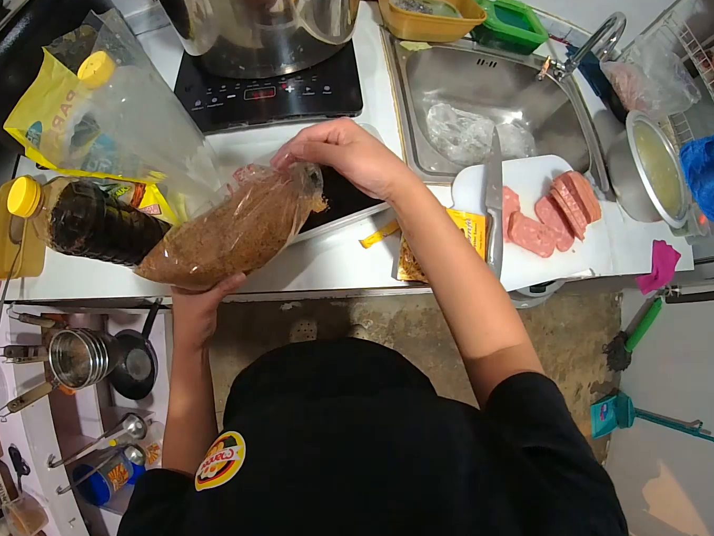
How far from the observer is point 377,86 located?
1.568 feet

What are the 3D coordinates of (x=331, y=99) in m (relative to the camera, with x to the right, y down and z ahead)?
(-0.036, -0.285, 0.493)

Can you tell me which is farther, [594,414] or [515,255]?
[594,414]

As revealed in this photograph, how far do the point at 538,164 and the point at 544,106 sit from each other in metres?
0.27

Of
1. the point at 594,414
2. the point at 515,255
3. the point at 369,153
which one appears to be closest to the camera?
the point at 369,153

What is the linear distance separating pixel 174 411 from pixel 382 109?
521mm

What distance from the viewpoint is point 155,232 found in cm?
34.6

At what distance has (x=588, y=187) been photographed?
430 mm

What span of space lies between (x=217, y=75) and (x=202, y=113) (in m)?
0.24

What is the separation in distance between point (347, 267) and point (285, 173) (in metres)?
0.17

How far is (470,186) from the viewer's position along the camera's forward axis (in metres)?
0.46

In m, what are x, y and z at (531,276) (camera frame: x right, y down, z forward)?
(0.278, 0.011, 0.459)

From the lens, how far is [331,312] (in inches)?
50.99

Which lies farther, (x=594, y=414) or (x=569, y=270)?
(x=594, y=414)

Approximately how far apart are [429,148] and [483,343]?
1.059ft

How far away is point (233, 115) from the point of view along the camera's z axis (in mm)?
559

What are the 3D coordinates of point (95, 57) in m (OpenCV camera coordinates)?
(-0.214, -0.186, 0.162)

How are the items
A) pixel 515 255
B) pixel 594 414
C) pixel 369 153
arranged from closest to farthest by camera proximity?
pixel 369 153
pixel 515 255
pixel 594 414

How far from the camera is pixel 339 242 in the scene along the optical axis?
0.44m

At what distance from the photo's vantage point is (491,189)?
449 mm

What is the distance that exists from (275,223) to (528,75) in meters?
0.67

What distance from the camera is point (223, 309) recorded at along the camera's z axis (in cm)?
118.9

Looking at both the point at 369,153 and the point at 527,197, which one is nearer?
the point at 369,153
